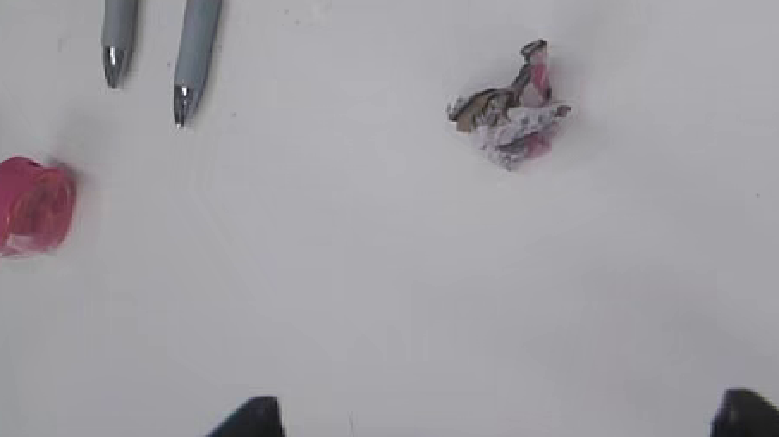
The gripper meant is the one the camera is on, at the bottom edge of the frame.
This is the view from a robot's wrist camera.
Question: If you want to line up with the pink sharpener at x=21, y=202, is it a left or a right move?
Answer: left

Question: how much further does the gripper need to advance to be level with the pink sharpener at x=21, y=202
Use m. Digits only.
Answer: 0.217

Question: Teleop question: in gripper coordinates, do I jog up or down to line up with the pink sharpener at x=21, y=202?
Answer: down

